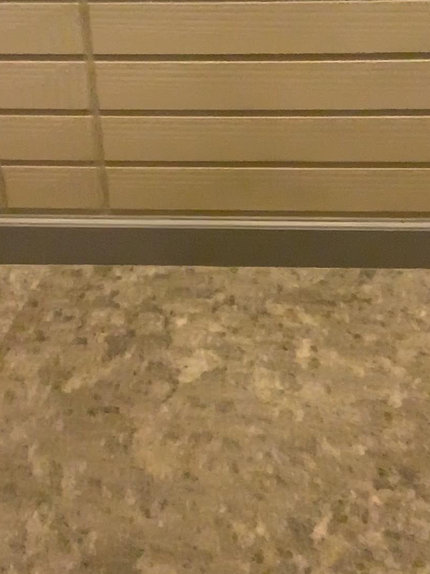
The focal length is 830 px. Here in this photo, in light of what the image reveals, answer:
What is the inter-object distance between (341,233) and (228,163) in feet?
2.58

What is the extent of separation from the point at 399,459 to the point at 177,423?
97 cm

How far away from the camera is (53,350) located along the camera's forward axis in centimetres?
424

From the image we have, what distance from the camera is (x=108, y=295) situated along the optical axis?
4714mm

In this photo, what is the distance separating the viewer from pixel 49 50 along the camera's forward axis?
4.46m

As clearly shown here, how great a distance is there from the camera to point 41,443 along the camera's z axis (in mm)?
3598

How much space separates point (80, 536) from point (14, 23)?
107 inches

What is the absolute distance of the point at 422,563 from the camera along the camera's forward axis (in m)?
2.95

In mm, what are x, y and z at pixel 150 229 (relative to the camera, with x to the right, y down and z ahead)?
(-382, -343, 4933)

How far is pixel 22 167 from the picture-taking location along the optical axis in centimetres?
481

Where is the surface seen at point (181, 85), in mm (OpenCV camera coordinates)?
(-181, -1102, 4503)

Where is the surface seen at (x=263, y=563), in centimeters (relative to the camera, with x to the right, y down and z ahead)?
(17, 98, 297)

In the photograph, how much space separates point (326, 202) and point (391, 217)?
0.40m

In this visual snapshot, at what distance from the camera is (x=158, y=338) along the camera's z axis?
14.1 ft

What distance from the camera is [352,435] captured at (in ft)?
11.8

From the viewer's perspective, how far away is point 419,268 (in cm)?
483
